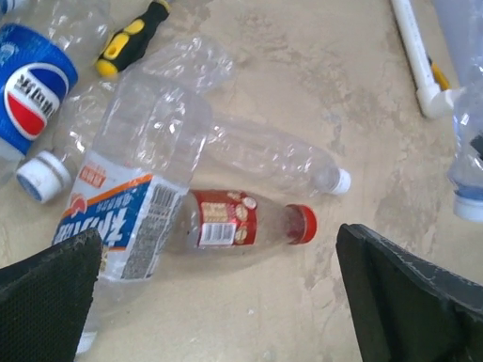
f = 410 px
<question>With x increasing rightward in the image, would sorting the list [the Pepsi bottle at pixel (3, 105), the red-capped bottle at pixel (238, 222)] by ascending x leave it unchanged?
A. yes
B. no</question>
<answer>A</answer>
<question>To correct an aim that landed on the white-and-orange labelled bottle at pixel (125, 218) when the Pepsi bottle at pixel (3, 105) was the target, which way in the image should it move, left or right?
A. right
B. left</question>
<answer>B</answer>
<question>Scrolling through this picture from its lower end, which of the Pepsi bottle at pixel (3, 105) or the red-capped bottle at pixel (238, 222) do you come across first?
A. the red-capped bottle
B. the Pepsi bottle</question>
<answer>A</answer>
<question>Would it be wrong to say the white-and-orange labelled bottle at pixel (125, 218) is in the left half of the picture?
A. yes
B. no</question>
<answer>B</answer>
